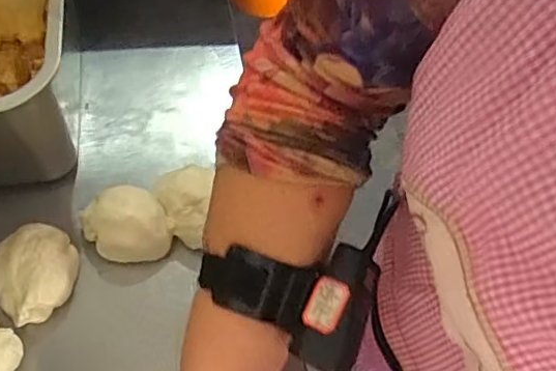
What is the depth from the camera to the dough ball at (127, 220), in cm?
52.2
